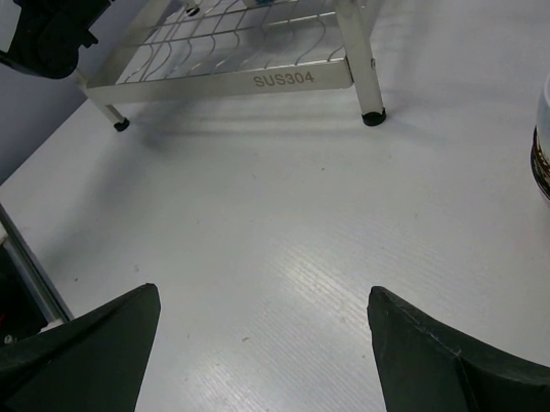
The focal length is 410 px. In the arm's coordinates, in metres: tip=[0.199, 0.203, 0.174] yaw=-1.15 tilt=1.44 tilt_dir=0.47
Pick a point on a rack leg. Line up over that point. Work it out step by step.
Rack leg: pixel (362, 71)
Spot straight below the gripper: (367, 389)
Offset right in the image ≈ 0.040 m
Offset up in the image ≈ 0.255 m
Image right, in the arm's axes = (cos(yaw), sin(yaw)) = (cos(-1.15), sin(-1.15)) = (0.408, -0.913)
Image up, in the arm's axes = (-sin(yaw), cos(yaw)) = (0.913, 0.408)
Move = offset right × image right + offset up × image up = 0.040 × (0.408, -0.913) + 0.255 × (0.913, 0.408) = (0.249, 0.068) m
Target = tip + move = (0.199, 0.203) + (0.249, 0.068) = (0.448, 0.271) m
Distance to move = √(0.249² + 0.068²) = 0.258 m
Already lined up (within 0.02 m)? 0.258 ≥ 0.02, so no
